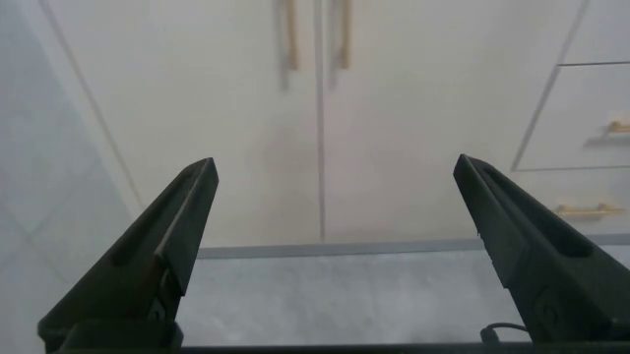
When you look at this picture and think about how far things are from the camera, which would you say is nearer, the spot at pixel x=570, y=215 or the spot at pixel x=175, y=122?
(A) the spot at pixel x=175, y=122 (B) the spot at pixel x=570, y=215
A
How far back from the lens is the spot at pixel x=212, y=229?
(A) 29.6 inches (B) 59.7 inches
A
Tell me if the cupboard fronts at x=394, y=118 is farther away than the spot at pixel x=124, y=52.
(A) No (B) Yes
B
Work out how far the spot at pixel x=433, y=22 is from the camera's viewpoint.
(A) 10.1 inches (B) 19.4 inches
B
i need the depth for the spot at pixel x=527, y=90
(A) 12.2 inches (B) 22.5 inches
B
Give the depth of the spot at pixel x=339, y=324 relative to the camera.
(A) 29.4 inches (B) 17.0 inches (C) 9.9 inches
A
